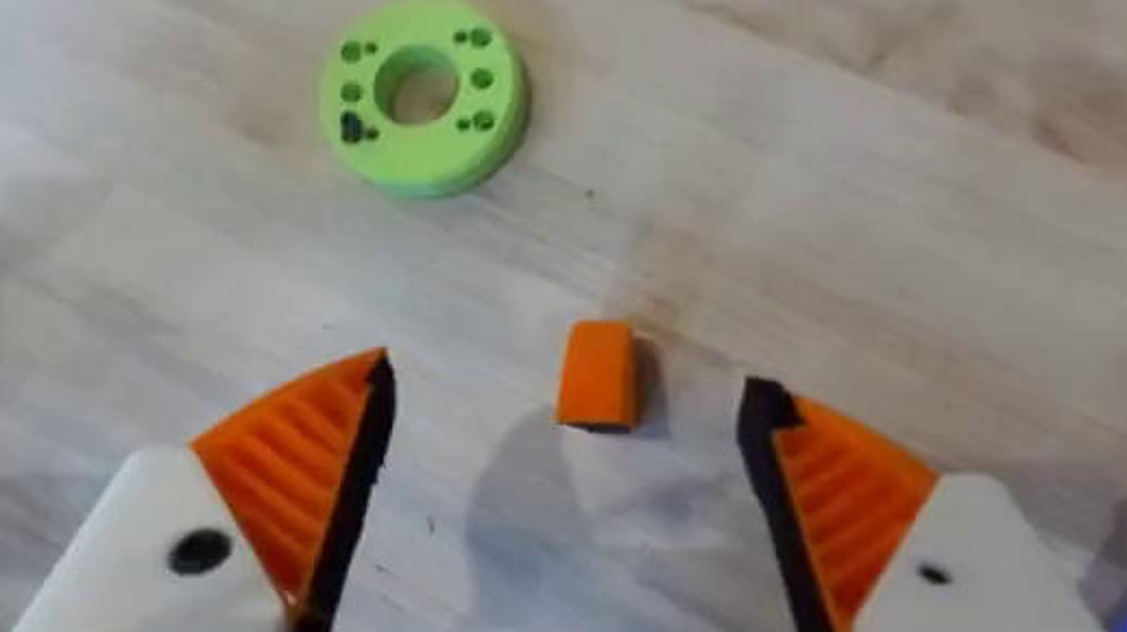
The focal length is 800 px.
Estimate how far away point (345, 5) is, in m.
0.371
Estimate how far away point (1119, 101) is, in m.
0.311
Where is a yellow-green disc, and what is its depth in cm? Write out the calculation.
Location: (426, 160)
Edges: (321, 95), (528, 95)
Size in pixels = 528 - 321 = 207 px
Real size ≈ 8.9 cm
Distance = focal length * real size / size in pixels = 800 * 8.9 / 207 = 34.4 cm
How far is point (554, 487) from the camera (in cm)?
31.9
